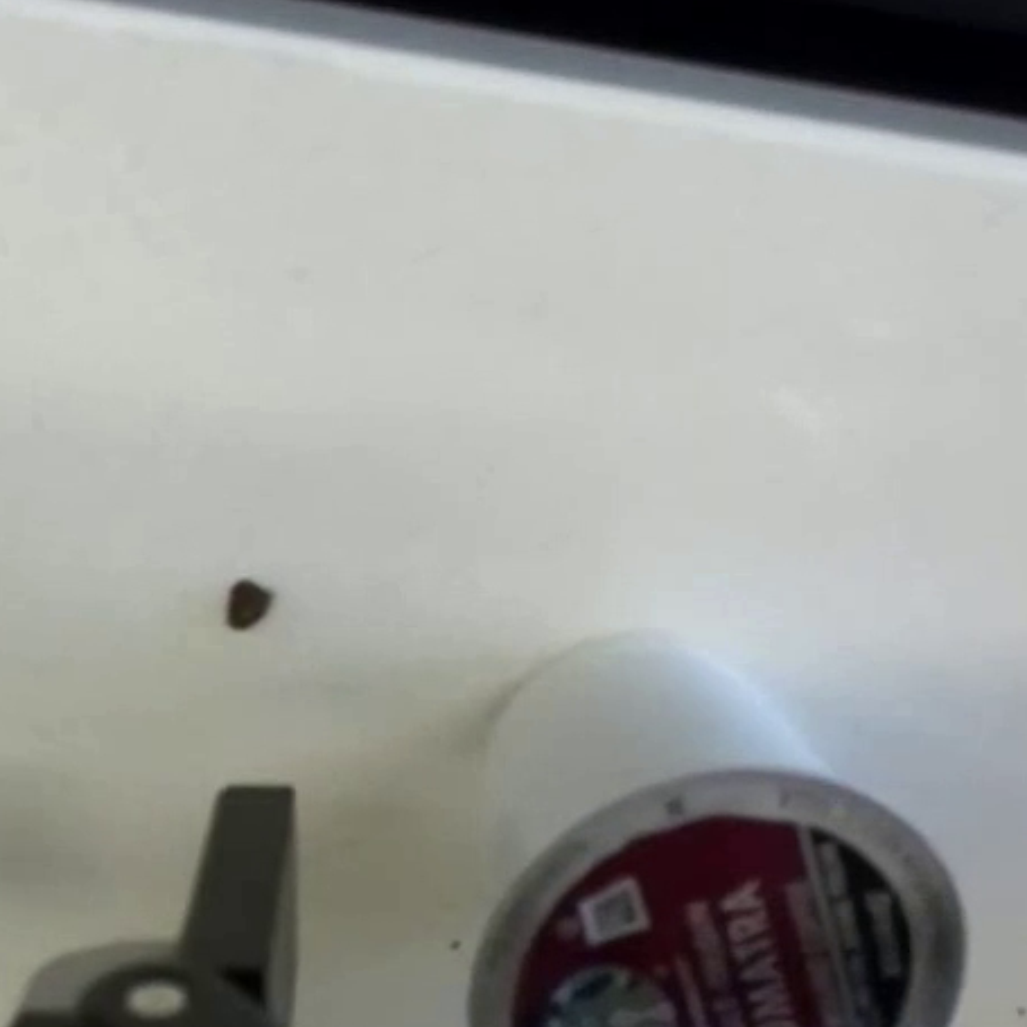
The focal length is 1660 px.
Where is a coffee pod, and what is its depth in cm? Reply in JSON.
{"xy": [716, 978], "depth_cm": 16.2}
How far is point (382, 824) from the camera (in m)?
0.203
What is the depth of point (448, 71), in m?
0.165
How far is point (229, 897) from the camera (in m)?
0.135
